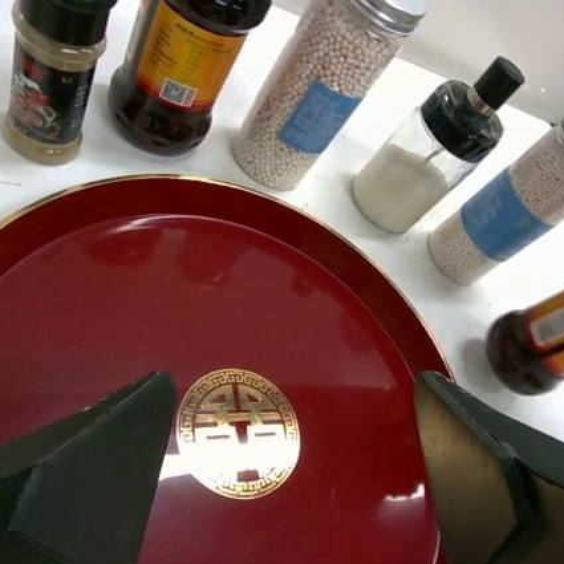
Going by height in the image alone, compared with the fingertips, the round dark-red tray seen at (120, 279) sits higher.
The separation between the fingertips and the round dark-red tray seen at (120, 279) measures 16.7cm.
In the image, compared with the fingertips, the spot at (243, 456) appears lower.
